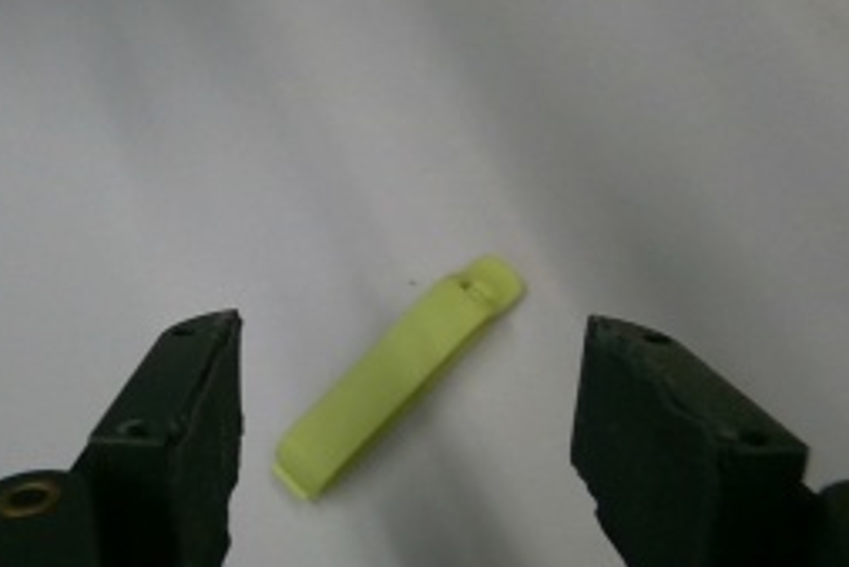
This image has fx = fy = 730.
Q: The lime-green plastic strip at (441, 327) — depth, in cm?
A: Looks like 15 cm.
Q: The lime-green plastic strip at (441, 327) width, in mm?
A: It measures about 14 mm.
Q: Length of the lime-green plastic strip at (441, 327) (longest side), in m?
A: I make the lime-green plastic strip at (441, 327) about 0.07 m.
